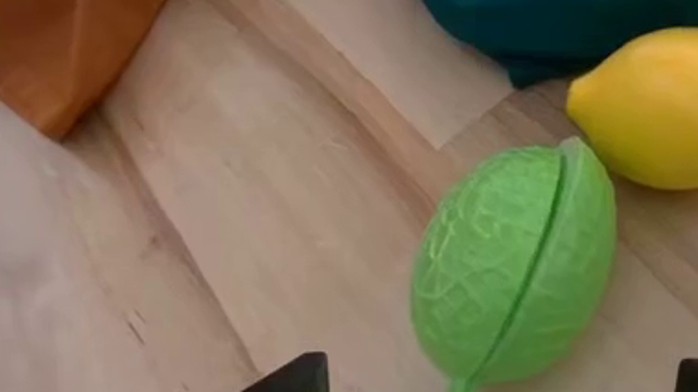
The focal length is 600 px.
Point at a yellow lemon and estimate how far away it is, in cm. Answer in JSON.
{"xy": [687, 109], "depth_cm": 15.5}
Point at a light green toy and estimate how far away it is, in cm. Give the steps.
Position in the image: (514, 275)
Edge pixels: (416, 338), (613, 192)
Apparent span = sqrt((613 - 416)^2 + (338 - 192)^2) = 245 px
Actual span: about 6.3 cm
Depth = focal length * actual span / apparent span = 600 * 6.3 / 245 = 15.4 cm
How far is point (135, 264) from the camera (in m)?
0.226
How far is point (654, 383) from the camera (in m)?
0.165
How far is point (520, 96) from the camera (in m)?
0.211
